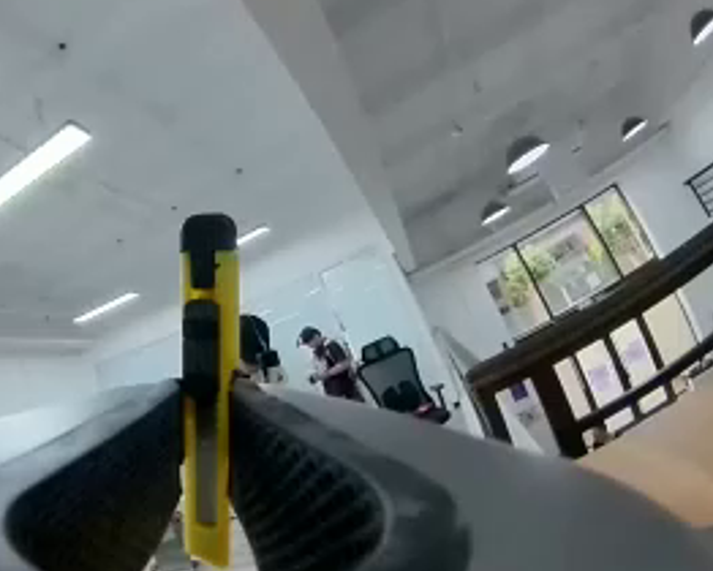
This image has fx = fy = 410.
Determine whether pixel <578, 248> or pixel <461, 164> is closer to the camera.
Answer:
pixel <461, 164>
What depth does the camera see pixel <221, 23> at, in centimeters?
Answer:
245
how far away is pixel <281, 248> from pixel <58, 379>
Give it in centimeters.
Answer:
378
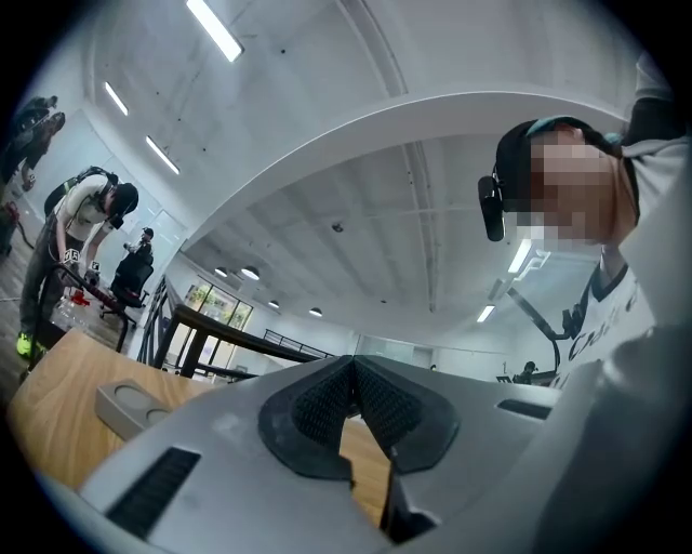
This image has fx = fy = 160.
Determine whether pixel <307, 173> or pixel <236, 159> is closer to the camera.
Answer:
pixel <307, 173>
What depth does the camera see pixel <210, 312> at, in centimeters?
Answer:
541
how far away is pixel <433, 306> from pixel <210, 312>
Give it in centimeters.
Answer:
846
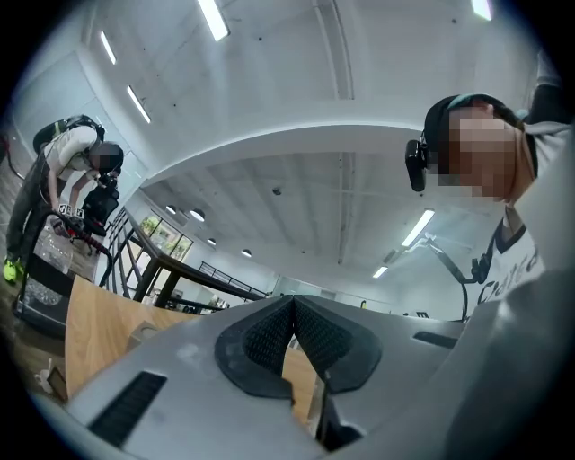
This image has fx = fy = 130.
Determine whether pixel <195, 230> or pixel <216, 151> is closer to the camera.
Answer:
pixel <216, 151>
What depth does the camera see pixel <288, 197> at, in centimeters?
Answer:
367
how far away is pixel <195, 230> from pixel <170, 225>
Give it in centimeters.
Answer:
131
